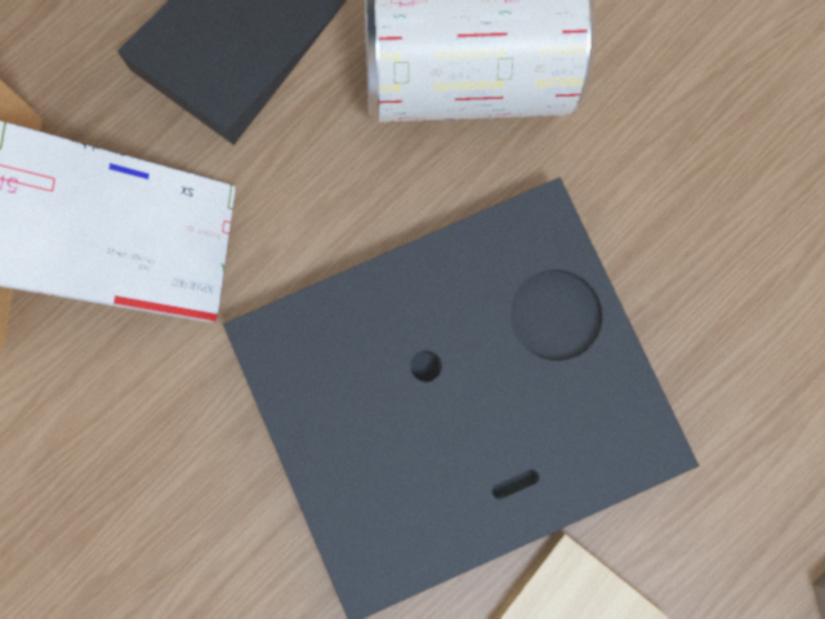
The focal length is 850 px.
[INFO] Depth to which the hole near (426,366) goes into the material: 1.7cm
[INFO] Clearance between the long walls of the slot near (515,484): 0.8cm
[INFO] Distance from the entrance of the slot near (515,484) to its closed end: 1.1cm
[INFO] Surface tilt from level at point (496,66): 40°
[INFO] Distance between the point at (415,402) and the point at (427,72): 16.4cm
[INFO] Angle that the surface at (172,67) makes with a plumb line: 77°
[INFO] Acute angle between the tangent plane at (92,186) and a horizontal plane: 36°
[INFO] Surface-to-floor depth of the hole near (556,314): 0.7cm
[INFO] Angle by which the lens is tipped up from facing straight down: 8°
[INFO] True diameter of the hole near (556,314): 4.8cm
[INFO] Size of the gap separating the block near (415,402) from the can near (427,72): 3.2cm
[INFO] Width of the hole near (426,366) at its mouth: 1.6cm
